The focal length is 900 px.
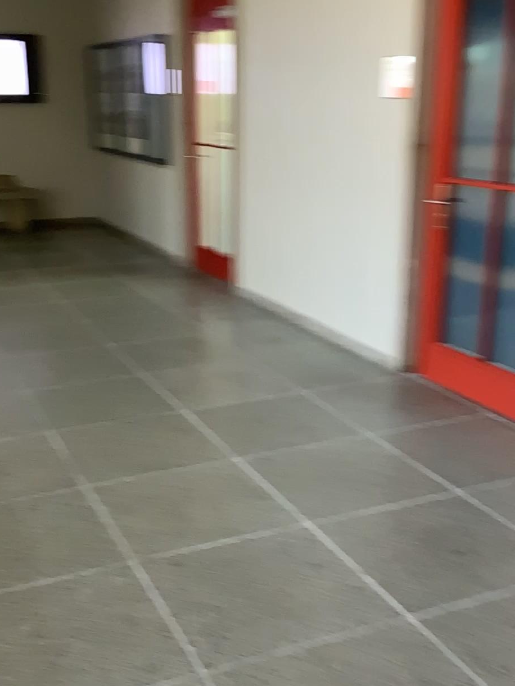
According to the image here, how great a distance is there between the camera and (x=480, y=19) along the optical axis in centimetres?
444

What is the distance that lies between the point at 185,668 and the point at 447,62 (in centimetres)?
332

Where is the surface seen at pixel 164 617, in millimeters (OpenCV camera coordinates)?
(-287, 851, 2748)

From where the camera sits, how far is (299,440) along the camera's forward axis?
4.13 meters

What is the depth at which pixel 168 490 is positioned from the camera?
3623mm

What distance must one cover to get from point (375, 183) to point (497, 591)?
2.62 m

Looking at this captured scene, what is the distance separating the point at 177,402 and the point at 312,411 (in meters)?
0.69

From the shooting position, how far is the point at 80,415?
14.5 ft

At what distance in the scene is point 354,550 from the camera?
317 centimetres

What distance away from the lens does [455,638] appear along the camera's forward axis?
2.66 m

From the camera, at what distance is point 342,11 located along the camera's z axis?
492cm

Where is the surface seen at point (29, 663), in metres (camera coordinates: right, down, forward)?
(-0.65, 0.91, 2.51)

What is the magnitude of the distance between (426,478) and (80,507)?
4.68ft

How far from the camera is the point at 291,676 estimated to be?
2.48 meters

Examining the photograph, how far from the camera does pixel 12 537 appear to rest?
322 cm

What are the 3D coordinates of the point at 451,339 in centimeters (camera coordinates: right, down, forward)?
(107, -2, 498)
